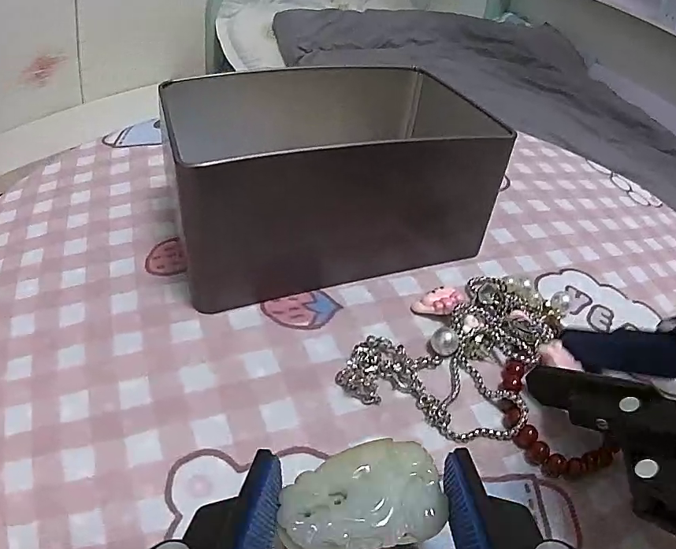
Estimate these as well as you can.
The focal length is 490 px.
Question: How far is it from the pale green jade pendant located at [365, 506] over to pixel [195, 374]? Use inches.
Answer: 3.4

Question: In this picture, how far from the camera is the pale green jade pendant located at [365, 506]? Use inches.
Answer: 4.3

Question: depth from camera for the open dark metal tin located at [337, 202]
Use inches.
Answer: 7.1

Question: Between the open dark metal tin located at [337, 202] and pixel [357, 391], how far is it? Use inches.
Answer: 2.7

